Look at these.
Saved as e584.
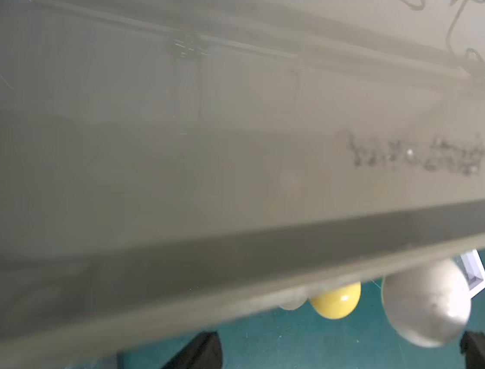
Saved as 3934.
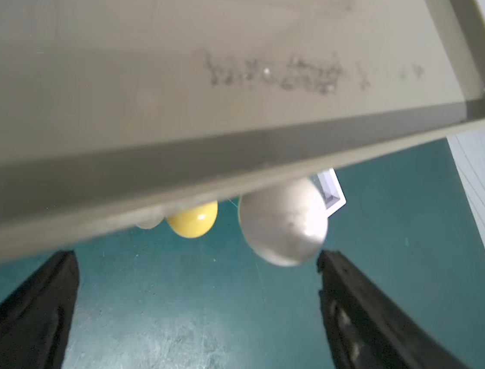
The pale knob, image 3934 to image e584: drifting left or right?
right

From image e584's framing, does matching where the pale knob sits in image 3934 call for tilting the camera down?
yes

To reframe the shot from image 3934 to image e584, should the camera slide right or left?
left

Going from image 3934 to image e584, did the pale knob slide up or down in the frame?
down

